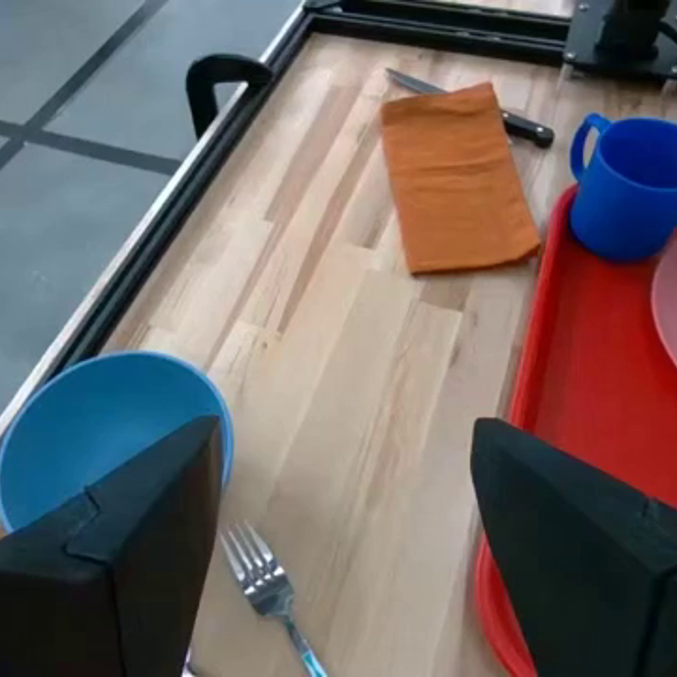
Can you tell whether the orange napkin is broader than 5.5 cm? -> yes
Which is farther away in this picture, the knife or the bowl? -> the knife
